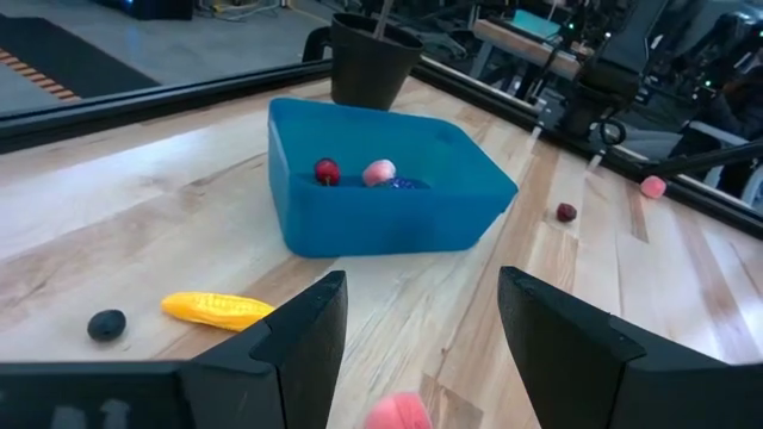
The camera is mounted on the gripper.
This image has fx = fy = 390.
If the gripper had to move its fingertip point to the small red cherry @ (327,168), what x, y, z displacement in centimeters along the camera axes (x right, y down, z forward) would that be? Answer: (-6.3, -6.4, 24.2)
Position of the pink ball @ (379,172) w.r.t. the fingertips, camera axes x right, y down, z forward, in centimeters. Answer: (-1.5, -6.2, 24.7)
